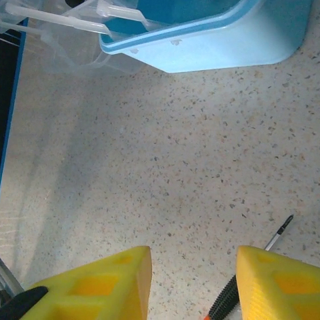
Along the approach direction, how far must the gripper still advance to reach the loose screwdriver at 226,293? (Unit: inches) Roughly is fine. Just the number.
2
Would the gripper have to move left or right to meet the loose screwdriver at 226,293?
right
